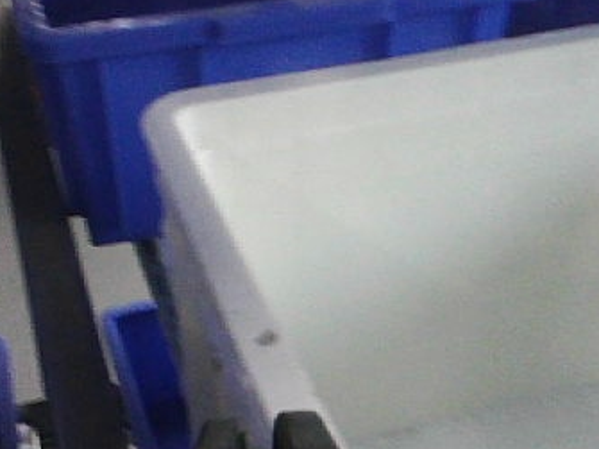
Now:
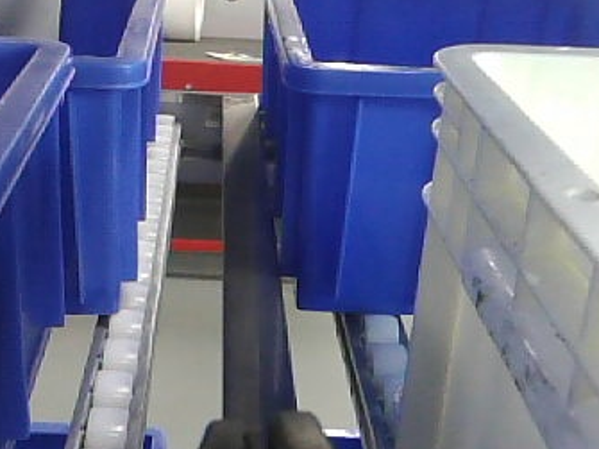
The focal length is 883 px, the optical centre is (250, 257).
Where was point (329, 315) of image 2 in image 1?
[121, 243]
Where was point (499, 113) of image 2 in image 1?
[202, 215]
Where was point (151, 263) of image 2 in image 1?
out of view
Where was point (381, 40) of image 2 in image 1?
out of view
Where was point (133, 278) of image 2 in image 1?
out of view
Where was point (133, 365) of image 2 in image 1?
out of view
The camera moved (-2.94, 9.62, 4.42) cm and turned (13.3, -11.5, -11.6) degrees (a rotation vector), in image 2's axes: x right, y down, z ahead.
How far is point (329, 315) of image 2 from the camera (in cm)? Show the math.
Same point in image 1: (121, 243)
Lens distortion: small
Corrected for the turn = (121, 243) rotated by (-13.3, 11.5, 11.6) degrees = (282, 441)
Shift in y = 441 - 315 = 126 px
Pixels from centre = 441 - 257 = 184 px
Depth = (focal length * move down - pixels from centre * move ahead) / shift = (883 * 9.62 - 184 * 4.42) / 126 = (8494.46 - 813.28) / 126 = 7681.18 / 126 = 61.0 cm
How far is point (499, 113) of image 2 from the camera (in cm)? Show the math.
Same point in image 1: (202, 215)
Lens distortion: small
Corrected for the turn = (202, 215) rotated by (-13.3, 11.5, 11.6) degrees = (369, 431)
Shift in y = 431 - 113 = 318 px
Pixels from centre = 431 - 257 = 174 px
Depth = (focal length * move down - pixels from centre * move ahead) / shift = (883 * 9.62 - 174 * 4.42) / 318 = (8494.46 - 769.08) / 318 = 7725.38 / 318 = 24.3 cm
